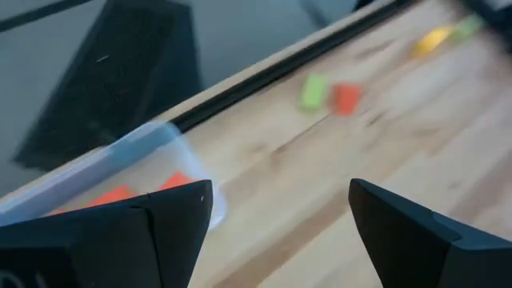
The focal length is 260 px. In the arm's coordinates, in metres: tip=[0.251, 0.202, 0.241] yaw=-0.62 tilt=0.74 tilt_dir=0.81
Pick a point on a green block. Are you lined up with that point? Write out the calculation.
Green block: pixel (315, 86)
Where the gripper would land if lowered straight down: (242, 233)
Gap right in the picture ≈ 0.111 m
Gap up in the picture ≈ 0.223 m
Picture right, in the arm's axes = (cos(yaw), sin(yaw)) = (cos(-0.62), sin(-0.62)) = (0.814, -0.581)
Picture up, in the arm's axes = (-sin(yaw), cos(yaw)) = (0.581, 0.814)
Move = gap right × picture right + gap up × picture up = 0.111 × (0.814, -0.581) + 0.223 × (0.581, 0.814) = (0.220, 0.117) m
New position = tip + move = (0.251, 0.202) + (0.220, 0.117) = (0.471, 0.319) m
Distance to move = √(0.220² + 0.117²) = 0.249 m
Lined up (within 0.02 m)? 0.249 ≥ 0.02, so no
